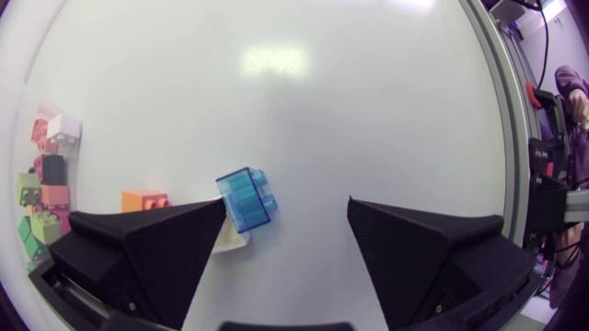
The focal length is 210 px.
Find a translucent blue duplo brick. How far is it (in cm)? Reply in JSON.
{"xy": [247, 199], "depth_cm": 10.5}
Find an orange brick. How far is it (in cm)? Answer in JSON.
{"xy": [144, 199], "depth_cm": 10.4}
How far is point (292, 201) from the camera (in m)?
0.134
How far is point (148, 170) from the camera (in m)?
0.135
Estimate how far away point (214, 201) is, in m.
0.101
